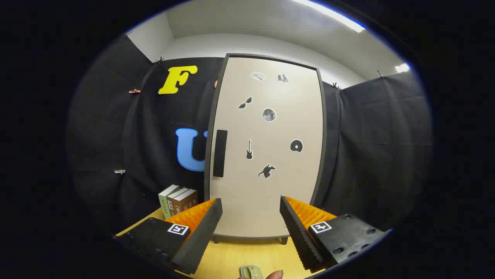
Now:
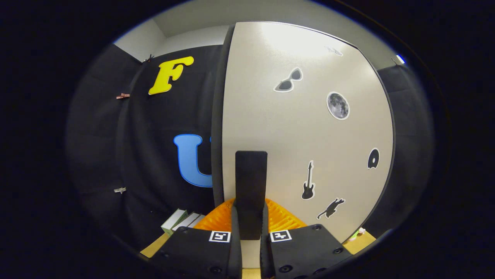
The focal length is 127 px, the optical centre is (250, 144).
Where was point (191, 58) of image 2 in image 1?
[195, 67]
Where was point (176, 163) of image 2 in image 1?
[174, 151]
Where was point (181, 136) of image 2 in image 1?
[182, 130]
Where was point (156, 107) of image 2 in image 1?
[163, 104]
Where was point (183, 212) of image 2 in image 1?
[176, 187]
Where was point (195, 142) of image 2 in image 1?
[192, 135]
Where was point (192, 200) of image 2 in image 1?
[184, 180]
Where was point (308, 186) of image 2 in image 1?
[249, 151]
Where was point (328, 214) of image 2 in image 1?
[265, 175]
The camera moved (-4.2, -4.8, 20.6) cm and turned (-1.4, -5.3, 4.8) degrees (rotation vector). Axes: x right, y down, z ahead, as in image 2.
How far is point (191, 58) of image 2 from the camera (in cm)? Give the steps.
Same point in image 1: (195, 67)
Lens distortion: too large to triangulate
Depth by eye ~ 50.1 cm
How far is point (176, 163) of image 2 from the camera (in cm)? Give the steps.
Same point in image 1: (174, 151)
Lens distortion: too large to triangulate
Depth by eye ~ 56.6 cm
